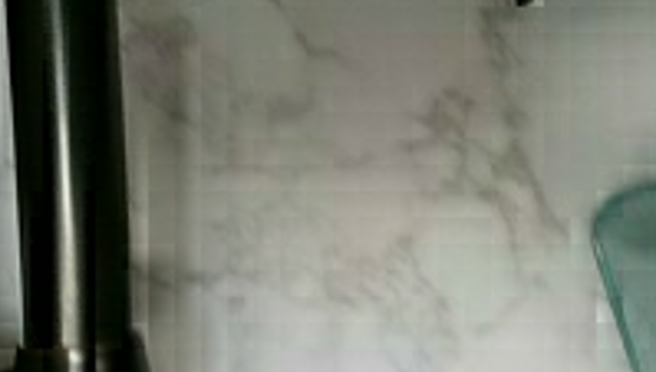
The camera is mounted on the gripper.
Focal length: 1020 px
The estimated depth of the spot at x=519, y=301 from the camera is 27 centimeters.
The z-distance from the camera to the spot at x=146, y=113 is 28 centimeters.
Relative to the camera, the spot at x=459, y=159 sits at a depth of 27 centimeters.
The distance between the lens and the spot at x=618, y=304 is 27 centimeters.
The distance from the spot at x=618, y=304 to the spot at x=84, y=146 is 15 centimeters.
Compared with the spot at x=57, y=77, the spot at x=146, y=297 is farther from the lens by 9 centimeters.
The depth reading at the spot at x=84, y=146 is 20 centimeters.
